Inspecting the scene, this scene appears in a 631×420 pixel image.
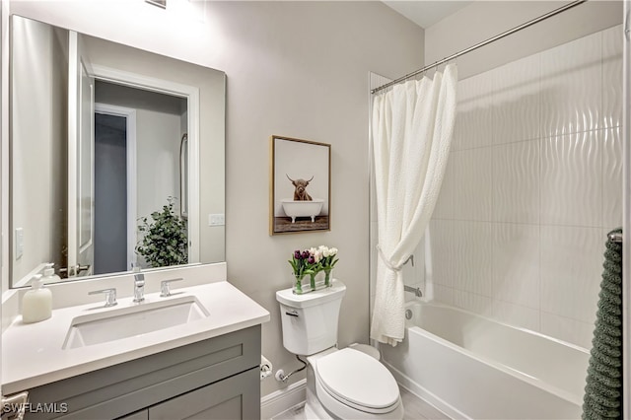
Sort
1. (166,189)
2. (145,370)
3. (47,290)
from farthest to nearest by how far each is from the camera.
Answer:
(166,189) → (47,290) → (145,370)

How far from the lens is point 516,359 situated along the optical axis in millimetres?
1944

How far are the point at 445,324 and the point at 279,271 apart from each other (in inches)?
59.1

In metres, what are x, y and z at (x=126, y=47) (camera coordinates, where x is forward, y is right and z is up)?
(1.30, -0.84, 0.72)

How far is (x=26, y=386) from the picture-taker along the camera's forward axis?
2.37 ft

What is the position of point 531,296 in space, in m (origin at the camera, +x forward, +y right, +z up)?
(1.97, 1.46, -0.58)

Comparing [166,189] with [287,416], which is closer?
[166,189]

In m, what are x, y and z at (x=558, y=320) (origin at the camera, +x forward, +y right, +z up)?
(1.84, 1.53, -0.70)

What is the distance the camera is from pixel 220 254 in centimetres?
154

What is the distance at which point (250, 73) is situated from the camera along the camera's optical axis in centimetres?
165

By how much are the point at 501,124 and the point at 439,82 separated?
0.75 meters

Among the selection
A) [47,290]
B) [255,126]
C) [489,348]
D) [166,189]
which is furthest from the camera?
[489,348]

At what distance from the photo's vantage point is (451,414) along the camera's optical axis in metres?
1.76

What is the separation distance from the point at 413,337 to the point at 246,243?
1280 millimetres

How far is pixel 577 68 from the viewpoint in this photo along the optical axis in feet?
5.77

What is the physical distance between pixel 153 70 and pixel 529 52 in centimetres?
234

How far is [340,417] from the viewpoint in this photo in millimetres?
1341

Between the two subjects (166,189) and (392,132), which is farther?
(392,132)

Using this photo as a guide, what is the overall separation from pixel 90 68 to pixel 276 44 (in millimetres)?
960

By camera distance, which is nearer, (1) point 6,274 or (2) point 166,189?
(1) point 6,274

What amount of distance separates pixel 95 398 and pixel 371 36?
2520 mm

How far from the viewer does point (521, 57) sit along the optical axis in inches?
79.8

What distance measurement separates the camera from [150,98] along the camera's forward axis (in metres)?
1.39
